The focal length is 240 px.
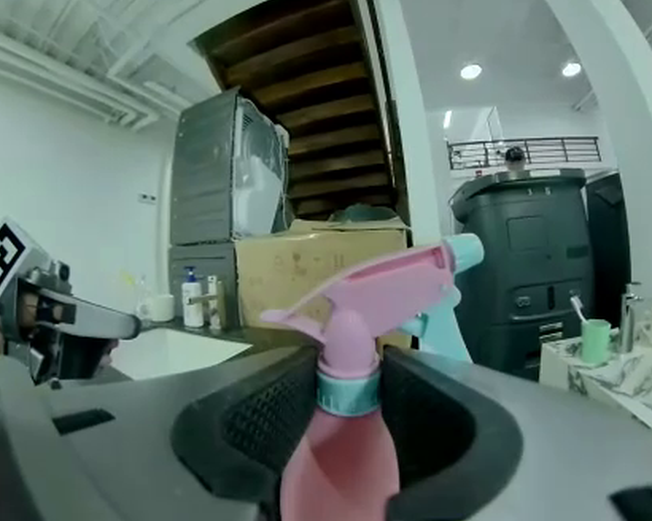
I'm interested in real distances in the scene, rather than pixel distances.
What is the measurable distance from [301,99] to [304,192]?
1.09 m

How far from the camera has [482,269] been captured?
0.84m

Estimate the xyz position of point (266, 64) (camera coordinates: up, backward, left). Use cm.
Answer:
(150.0, -149.7, 50.4)

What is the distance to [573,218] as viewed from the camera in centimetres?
65.0

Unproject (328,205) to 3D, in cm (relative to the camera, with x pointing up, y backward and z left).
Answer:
(64.9, -281.6, -2.3)

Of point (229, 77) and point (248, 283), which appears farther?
point (229, 77)

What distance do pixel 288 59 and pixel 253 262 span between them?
1.66m

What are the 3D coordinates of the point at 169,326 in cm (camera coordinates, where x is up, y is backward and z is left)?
(-24.1, -78.0, 54.7)

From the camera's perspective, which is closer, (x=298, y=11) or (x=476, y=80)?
(x=298, y=11)

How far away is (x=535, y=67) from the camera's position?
6.064 feet

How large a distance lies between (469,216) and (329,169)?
5.743ft

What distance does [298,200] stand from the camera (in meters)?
2.87

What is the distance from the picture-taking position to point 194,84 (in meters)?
1.83

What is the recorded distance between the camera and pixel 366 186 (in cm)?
244.3

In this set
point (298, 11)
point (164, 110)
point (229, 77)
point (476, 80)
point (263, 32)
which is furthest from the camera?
point (476, 80)

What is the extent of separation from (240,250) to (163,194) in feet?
8.48

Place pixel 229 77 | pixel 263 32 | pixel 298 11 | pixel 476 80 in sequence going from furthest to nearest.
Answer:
pixel 476 80 > pixel 229 77 > pixel 263 32 > pixel 298 11

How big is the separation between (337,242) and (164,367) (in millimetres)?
687

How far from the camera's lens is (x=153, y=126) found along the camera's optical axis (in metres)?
2.28

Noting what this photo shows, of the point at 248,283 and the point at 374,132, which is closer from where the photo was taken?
the point at 248,283

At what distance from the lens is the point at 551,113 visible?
2268mm

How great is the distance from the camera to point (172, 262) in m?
1.26

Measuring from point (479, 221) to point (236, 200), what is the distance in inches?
43.24
